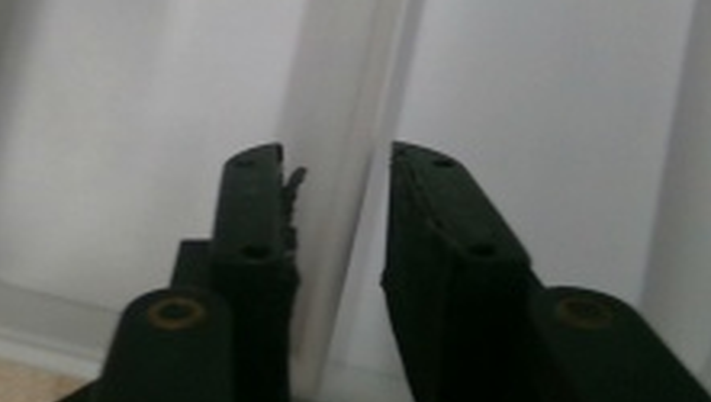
What distance is the point at (516,184) from the camera at, in centimeters?
Roughly 14 cm.
What distance is the point at (661,88) from the camera at, in centimeters?
Roughly 14 cm.
What distance is the point at (262,56) from the camera at, in centimeters?
Roughly 13 cm.
What distance is the point at (78,40) from the camera at, in centimeters?
Roughly 13 cm.
What distance is the point at (65,307) from the camera at, in centimeters?
Roughly 12 cm.
What distance is the point at (82,287) from the camera at, in centimeters?
Roughly 12 cm.
